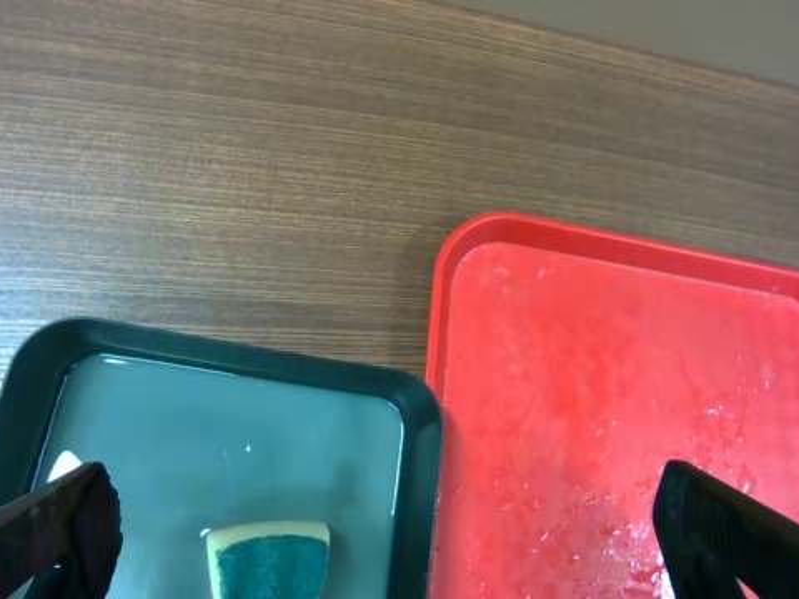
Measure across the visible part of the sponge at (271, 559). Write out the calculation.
Real size ≈ 5.0 cm
Edges: (208, 559), (328, 559)
Apparent size = 328 - 208 = 120 px
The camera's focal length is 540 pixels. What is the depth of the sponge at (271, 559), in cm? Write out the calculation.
Distance = focal length × real size / apparent size = 540 × 5.0 / 120 = 22.5 cm
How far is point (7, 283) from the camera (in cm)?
26.9
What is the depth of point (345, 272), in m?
0.307
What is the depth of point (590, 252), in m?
0.337
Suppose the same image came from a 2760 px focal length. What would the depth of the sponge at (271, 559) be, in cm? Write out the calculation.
Distance = focal length × real size / apparent size = 2760 × 5.0 / 120 = 115.0 cm
